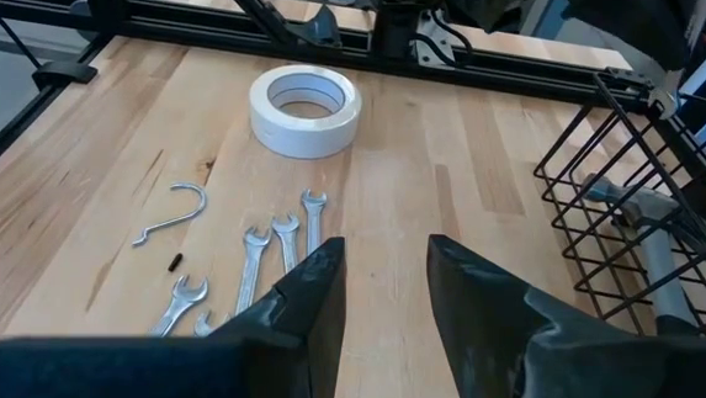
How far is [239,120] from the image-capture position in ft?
1.402

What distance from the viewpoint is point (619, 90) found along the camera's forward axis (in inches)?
21.53

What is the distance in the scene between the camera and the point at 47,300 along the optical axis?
0.272m

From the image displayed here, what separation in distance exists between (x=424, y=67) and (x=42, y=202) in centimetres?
43.9

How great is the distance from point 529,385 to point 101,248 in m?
0.331

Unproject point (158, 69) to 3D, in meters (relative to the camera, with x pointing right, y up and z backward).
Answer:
(-0.234, 0.155, -0.467)

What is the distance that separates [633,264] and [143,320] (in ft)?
1.365

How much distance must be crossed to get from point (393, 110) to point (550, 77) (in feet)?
0.824

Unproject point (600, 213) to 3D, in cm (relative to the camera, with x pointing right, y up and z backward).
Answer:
(24.4, -1.4, -39.6)

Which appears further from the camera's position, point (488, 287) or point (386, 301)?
point (386, 301)

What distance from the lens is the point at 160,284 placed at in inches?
11.52

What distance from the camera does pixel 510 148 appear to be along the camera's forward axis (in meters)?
0.461

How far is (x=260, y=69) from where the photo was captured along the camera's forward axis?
496 mm

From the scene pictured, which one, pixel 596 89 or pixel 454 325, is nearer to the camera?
pixel 454 325

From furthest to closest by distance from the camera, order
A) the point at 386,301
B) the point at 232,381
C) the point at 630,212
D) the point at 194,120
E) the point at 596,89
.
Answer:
the point at 596,89 → the point at 194,120 → the point at 630,212 → the point at 386,301 → the point at 232,381

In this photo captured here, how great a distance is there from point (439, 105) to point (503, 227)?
7.44 inches

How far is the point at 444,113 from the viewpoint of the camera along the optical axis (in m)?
0.486

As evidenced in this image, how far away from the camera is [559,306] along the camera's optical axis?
2.69 inches

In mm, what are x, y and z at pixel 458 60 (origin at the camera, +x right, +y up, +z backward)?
(145, 189, -542)

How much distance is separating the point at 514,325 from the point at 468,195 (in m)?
0.352

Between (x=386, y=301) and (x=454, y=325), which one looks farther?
(x=386, y=301)

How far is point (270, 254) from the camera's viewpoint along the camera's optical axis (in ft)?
1.061

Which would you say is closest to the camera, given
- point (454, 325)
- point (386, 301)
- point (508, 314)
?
point (508, 314)
